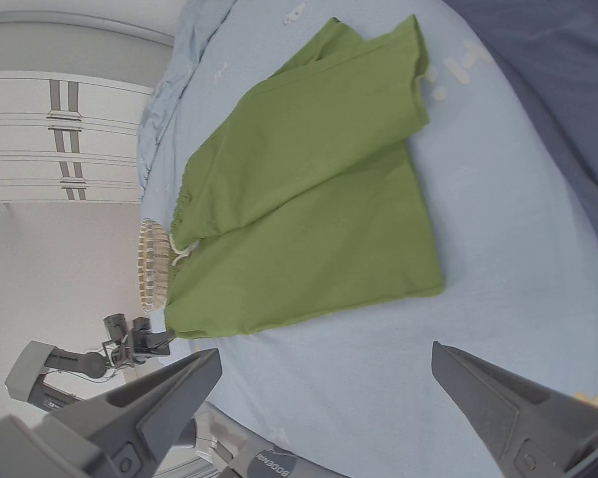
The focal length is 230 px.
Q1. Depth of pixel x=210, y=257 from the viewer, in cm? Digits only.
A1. 31.4

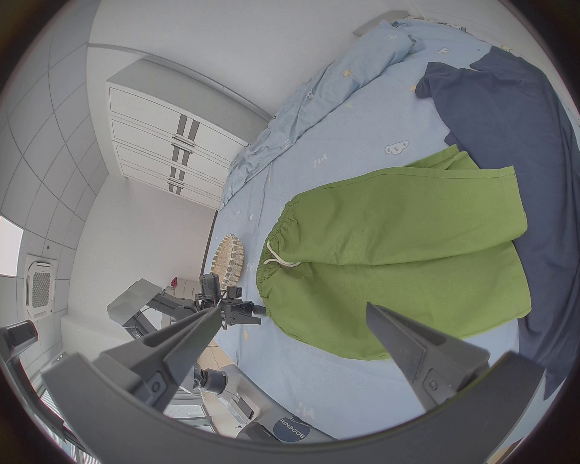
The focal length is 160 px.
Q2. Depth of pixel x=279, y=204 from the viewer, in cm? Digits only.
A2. 53.9

